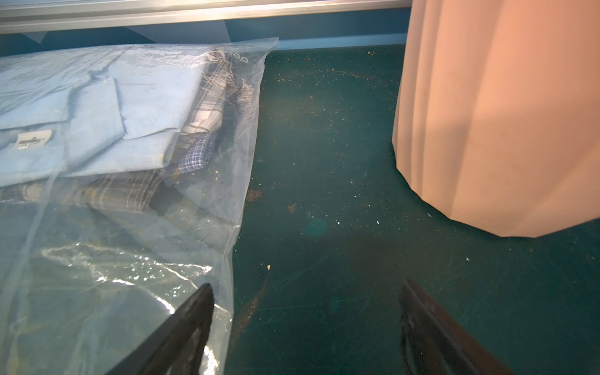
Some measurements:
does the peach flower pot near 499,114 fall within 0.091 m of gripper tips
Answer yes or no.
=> no
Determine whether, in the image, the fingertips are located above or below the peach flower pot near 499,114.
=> below
